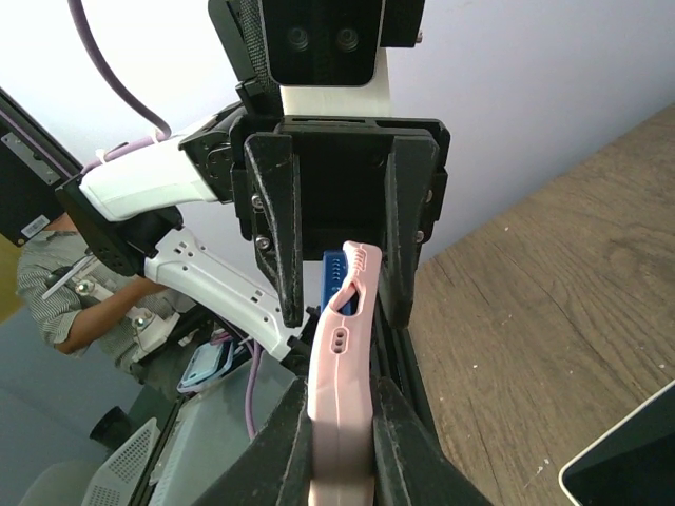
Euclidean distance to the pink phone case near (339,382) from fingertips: 2.2 centimeters
